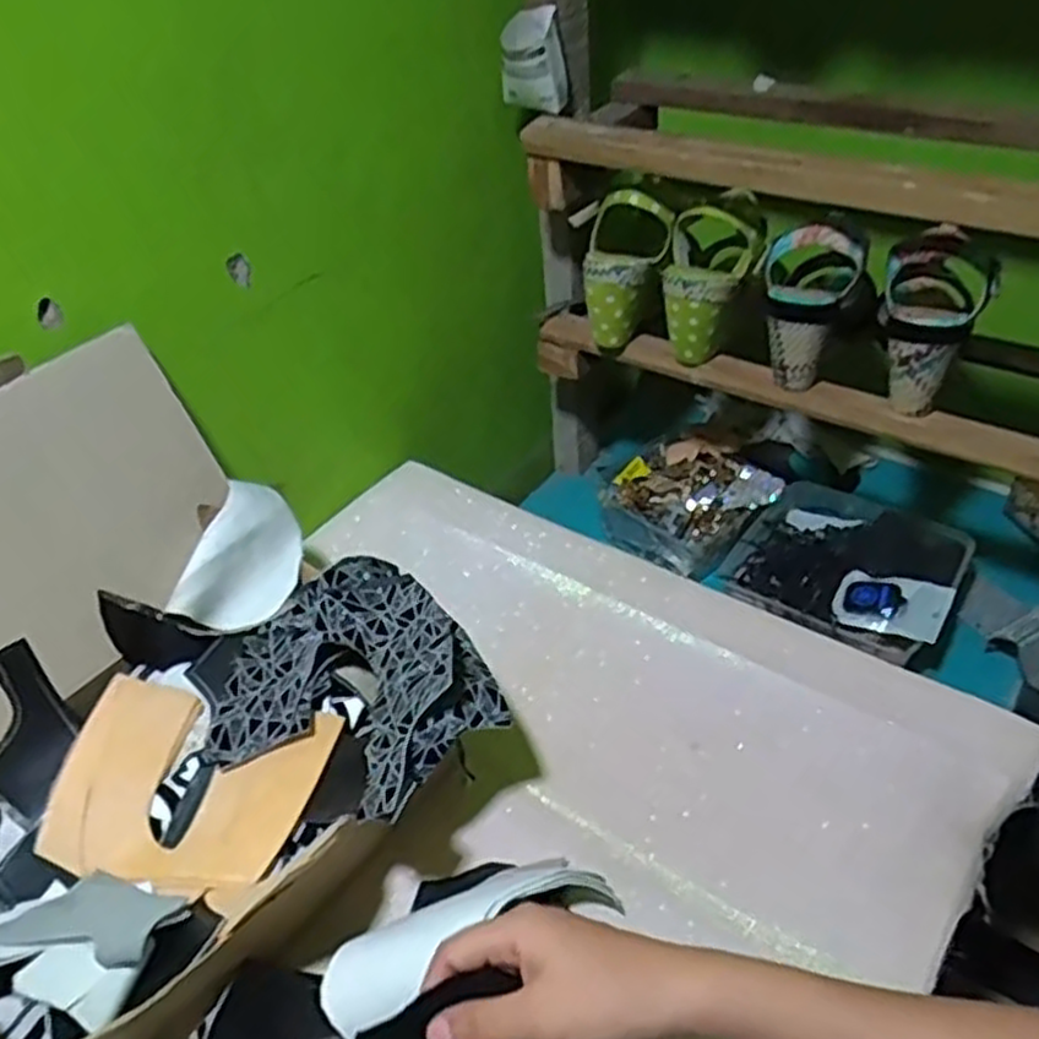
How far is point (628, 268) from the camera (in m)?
0.804
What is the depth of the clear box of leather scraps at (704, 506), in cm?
99.5
